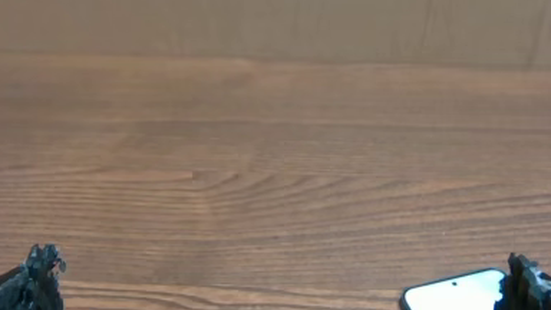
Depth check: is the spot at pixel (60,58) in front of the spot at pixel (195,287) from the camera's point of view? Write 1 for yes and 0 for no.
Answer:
0
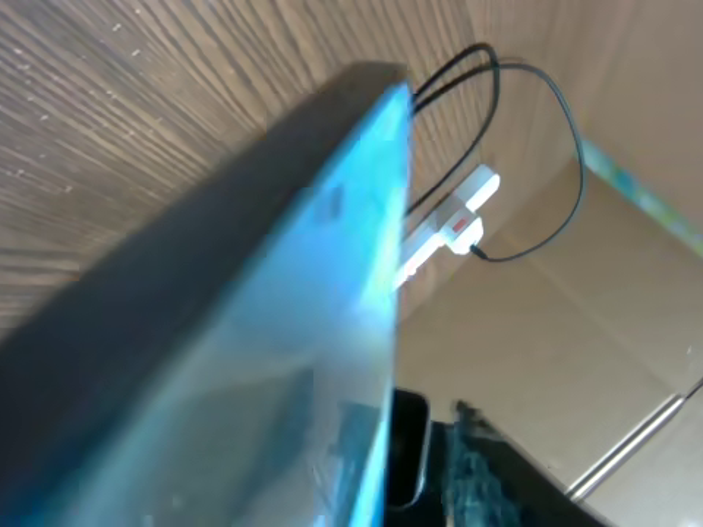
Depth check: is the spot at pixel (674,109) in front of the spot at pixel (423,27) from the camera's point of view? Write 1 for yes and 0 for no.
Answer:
0
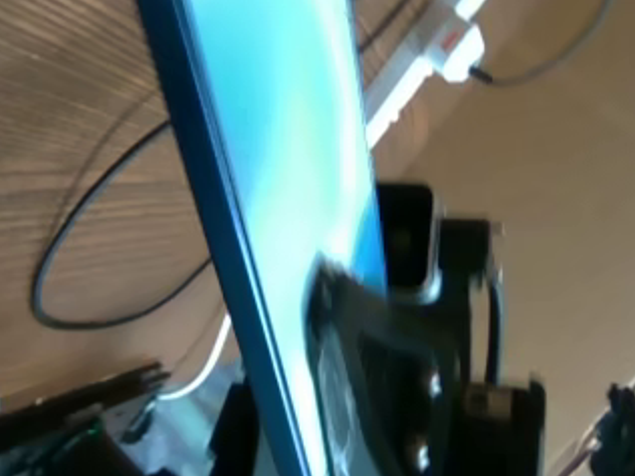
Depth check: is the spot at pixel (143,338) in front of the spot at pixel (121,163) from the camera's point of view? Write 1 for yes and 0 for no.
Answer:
0
